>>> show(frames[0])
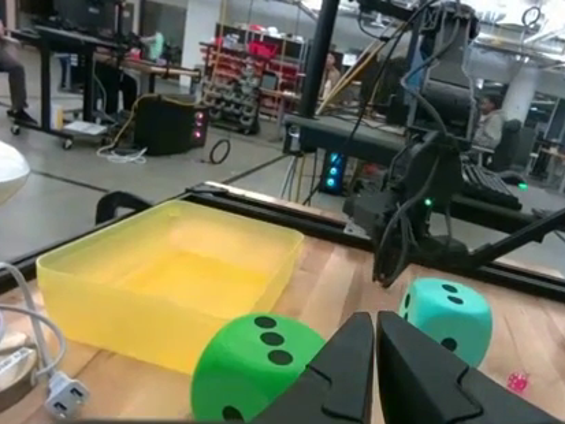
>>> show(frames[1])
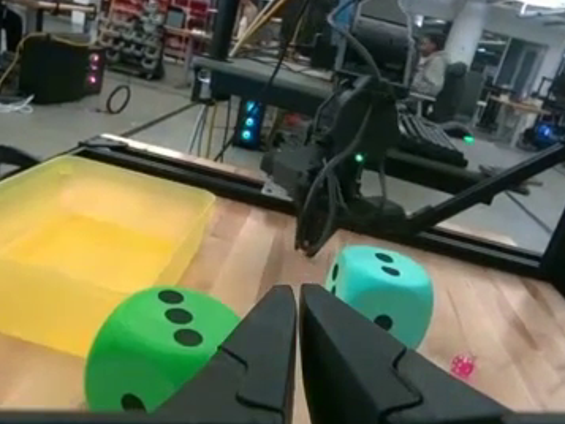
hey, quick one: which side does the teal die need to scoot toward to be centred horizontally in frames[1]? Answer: left
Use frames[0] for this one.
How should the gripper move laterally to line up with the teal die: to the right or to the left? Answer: right
